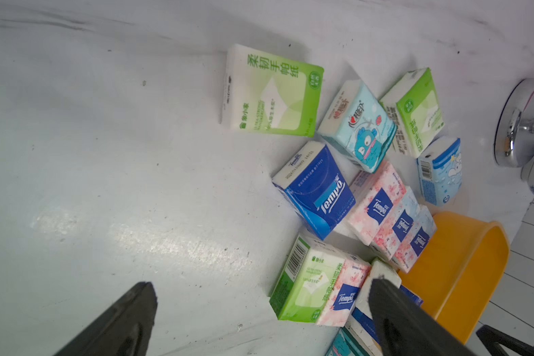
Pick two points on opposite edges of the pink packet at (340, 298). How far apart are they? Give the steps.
Actual size ≈ 7.7 cm
Opposite edges: (329, 325), (359, 258)
Size in the image = √((359 - 329)² + (325 - 258)²) = 73 px
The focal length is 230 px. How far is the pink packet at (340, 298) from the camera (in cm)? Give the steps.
Depth = focal length · actual size / size in the image = 230 · 7.7 / 73 = 24.3 cm
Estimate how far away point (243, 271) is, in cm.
21.8
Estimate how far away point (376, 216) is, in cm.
23.7
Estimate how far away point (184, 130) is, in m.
0.164
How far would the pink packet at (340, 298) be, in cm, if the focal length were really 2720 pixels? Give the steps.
Depth = focal length · actual size / size in the image = 2720 · 7.7 / 73 = 286.9 cm
